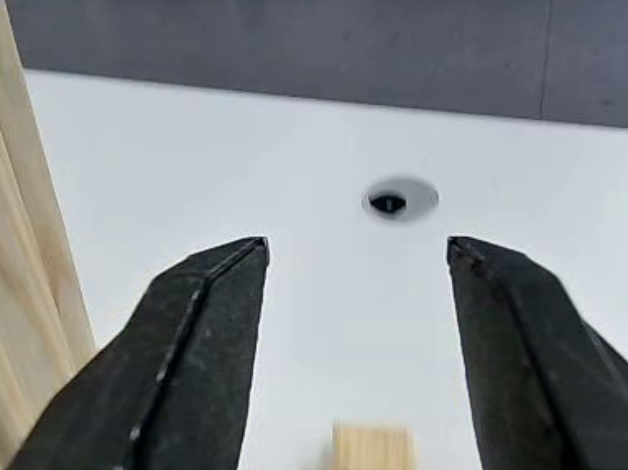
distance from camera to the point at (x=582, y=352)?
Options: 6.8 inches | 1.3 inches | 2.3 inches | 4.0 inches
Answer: 2.3 inches
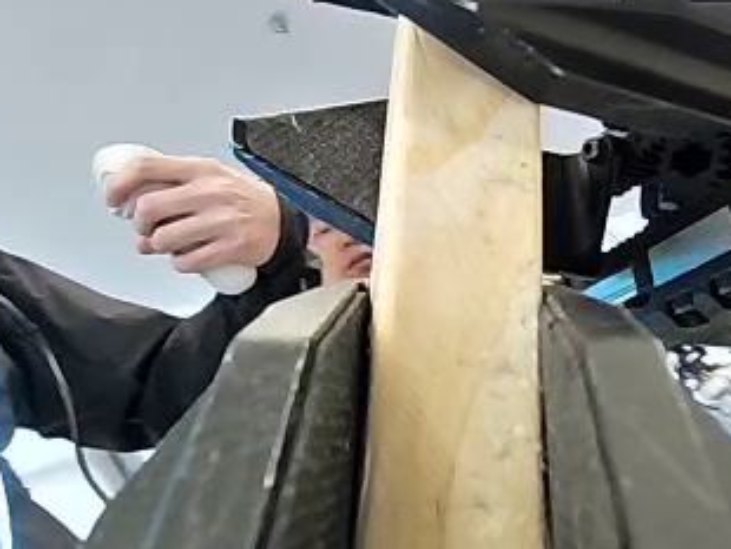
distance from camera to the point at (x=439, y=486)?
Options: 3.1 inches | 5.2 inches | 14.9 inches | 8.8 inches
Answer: 3.1 inches
